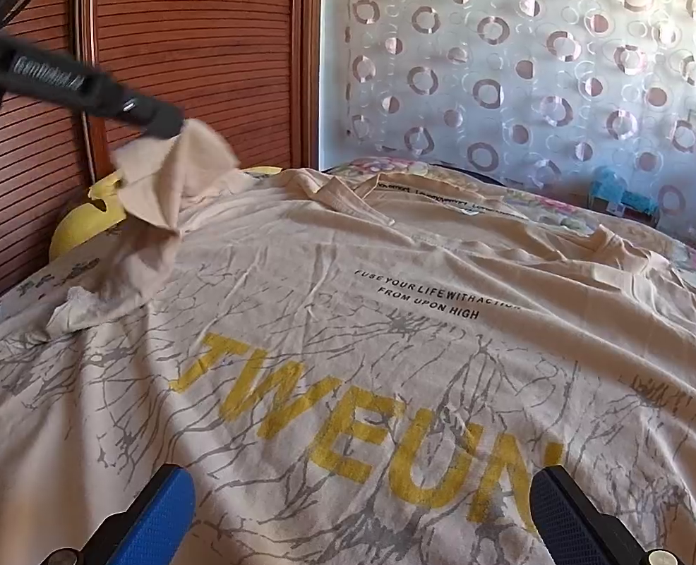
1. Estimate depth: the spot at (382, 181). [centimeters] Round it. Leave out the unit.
42
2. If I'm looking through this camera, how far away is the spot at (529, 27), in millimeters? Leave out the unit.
1575
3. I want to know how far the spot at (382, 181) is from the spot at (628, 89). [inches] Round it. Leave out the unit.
69
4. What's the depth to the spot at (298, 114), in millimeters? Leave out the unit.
1312
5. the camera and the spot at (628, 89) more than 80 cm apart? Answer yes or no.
yes
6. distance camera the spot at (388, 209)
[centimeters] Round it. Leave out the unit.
38
